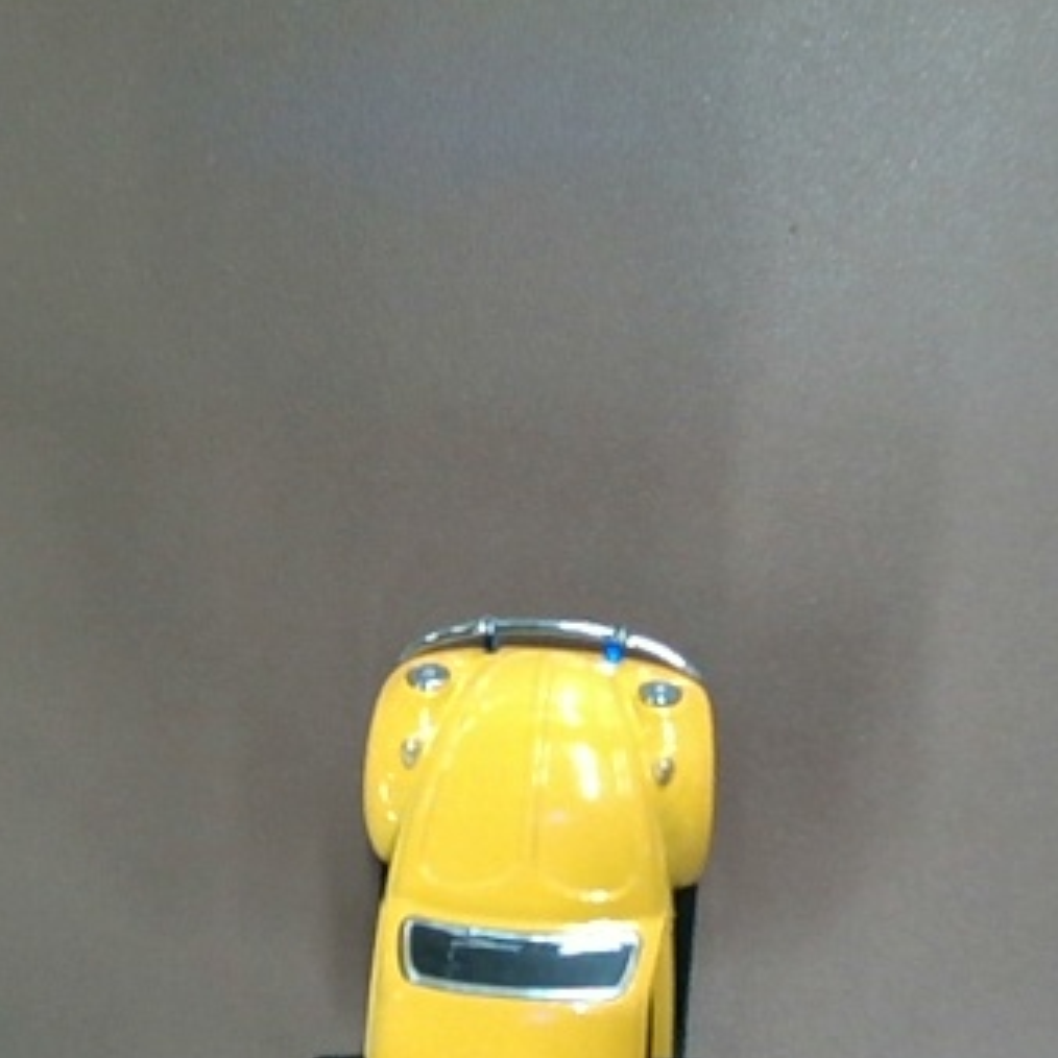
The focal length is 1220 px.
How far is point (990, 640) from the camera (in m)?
0.17
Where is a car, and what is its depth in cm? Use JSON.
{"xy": [536, 746], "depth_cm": 14.9}
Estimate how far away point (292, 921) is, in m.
0.18
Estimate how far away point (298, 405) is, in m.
0.17
